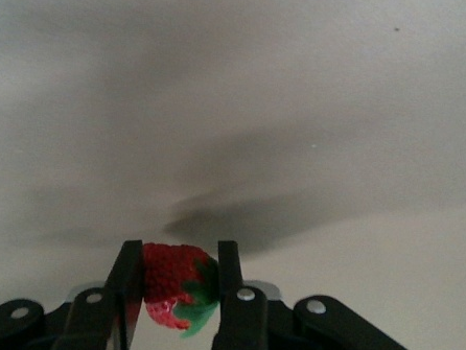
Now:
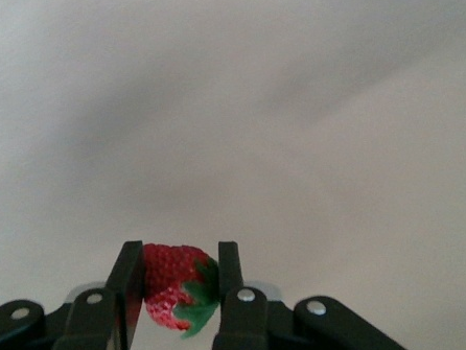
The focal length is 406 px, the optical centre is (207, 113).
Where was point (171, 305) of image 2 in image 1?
moved
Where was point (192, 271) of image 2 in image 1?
moved
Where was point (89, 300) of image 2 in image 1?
on the gripper
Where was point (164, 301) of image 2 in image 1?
moved
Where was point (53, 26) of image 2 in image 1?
out of view
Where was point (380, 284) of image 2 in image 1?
out of view
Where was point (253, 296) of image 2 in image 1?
on the gripper
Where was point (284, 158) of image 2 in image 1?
out of view
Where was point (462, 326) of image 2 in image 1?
out of view
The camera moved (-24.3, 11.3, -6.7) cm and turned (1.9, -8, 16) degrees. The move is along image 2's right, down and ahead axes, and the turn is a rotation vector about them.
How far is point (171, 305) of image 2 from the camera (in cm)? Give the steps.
In image 1: it moved, so can't triangulate
Depth by eye ≈ 14.7 cm
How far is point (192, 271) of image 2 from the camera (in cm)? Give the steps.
In image 1: it moved, so can't triangulate
Depth by eye ≈ 15.1 cm
